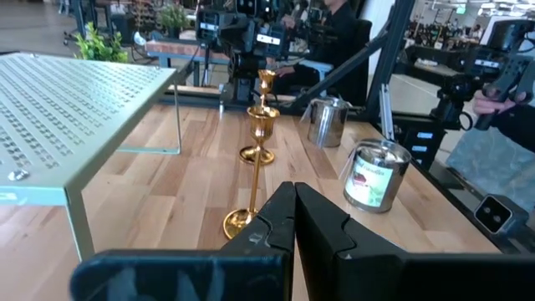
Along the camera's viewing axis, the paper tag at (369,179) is 39 centimeters out.
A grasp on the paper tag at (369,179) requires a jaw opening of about 5 centimeters.
